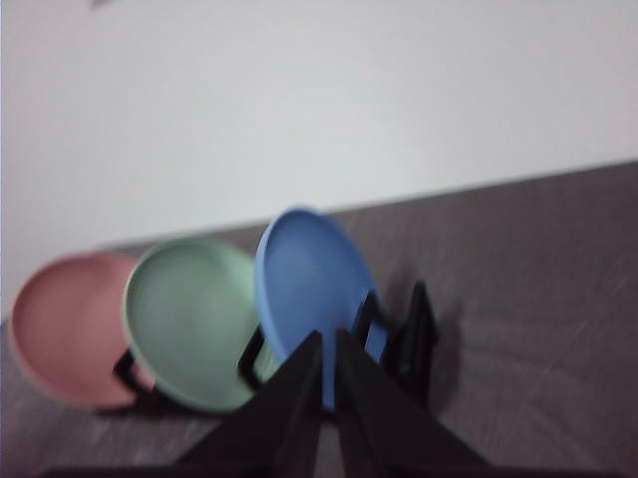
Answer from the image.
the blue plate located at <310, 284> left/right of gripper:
left
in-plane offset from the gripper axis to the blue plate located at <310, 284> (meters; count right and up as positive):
[-0.02, -0.13]
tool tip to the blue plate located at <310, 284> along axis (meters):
0.29
